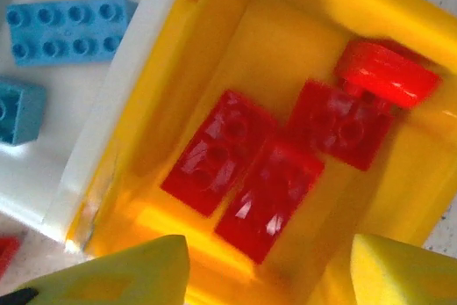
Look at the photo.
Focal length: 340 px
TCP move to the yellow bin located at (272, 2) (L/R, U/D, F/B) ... 0.1 inches to the right, 1.9 inches up and 5.0 inches forward
